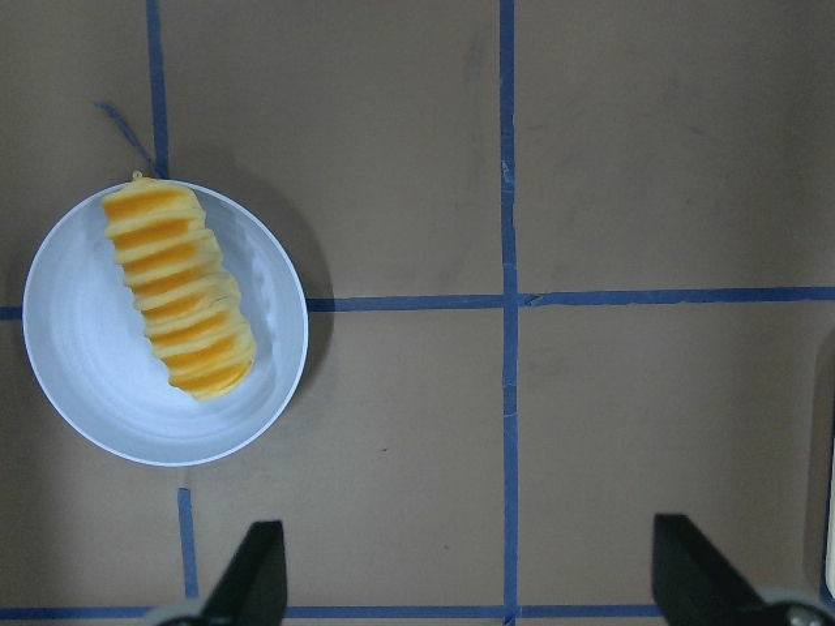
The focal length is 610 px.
### Width of the bread @ (175, 290) please. Measure in inches.
Just about 2.4 inches.

### I need the length of the bread @ (175, 290). Measure in inches.
around 5.9 inches

